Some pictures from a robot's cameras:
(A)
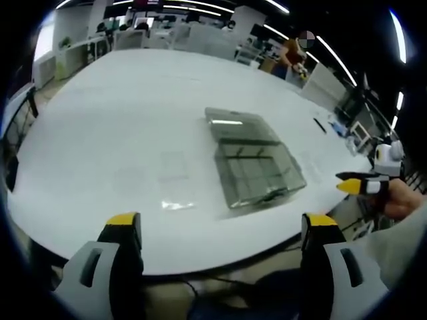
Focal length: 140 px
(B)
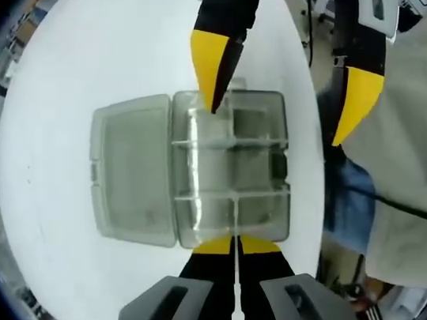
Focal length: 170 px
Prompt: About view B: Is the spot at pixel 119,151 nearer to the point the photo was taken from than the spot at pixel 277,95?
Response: No.

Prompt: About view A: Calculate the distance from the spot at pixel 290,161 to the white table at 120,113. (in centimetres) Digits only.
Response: 41.3

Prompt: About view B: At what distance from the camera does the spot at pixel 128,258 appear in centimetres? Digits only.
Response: 19.9

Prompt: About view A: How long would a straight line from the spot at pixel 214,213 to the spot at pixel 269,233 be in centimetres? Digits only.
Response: 10.5

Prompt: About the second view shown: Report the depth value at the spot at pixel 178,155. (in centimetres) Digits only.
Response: 18.3

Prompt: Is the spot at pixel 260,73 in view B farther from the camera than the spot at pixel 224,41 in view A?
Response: No.

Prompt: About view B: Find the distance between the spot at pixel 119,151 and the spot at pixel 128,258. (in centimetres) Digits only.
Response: 15.9

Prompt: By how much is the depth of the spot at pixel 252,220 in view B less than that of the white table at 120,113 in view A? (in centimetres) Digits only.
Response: 7.5

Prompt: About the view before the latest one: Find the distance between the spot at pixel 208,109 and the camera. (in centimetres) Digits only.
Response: 32.7

